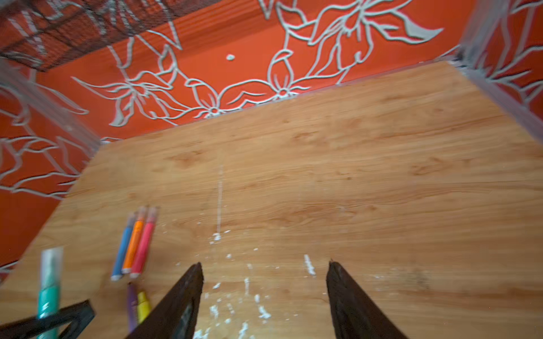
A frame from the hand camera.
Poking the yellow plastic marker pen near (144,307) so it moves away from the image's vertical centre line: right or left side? Right
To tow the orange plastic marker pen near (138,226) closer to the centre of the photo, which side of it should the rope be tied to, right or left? Right
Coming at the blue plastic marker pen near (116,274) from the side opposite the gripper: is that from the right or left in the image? Left
